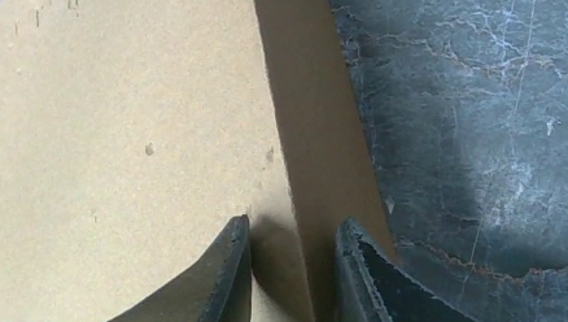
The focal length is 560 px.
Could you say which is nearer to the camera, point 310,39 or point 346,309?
point 346,309

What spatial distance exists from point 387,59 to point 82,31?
117 millimetres

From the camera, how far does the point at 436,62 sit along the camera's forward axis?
18.4 cm

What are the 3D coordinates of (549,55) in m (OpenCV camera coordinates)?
(0.076, -0.030, 0.159)

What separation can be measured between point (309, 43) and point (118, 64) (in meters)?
0.071

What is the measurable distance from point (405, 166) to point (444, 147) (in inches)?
0.61

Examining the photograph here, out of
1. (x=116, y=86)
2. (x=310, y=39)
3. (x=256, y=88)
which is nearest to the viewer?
(x=256, y=88)

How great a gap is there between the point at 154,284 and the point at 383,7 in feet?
0.406

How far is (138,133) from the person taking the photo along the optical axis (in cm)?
18.7

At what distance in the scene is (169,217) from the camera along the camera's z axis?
17.2cm

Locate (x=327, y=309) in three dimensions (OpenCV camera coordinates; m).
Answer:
(0.011, 0.036, 0.135)

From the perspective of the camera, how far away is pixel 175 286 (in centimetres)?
9.7

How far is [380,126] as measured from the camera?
0.197 metres

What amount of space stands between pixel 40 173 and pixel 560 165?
7.70 inches

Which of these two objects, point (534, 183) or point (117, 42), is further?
point (117, 42)

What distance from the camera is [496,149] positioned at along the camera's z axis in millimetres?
167

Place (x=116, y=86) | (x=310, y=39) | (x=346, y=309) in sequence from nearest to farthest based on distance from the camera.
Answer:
(x=346, y=309), (x=310, y=39), (x=116, y=86)

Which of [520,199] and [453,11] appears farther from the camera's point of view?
[453,11]

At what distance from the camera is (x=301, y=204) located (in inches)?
5.51

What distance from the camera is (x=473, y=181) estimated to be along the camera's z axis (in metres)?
0.171

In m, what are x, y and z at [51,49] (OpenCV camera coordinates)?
(-0.097, -0.046, 0.236)

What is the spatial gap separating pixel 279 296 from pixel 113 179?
0.282 ft

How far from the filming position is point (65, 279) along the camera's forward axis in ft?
0.700
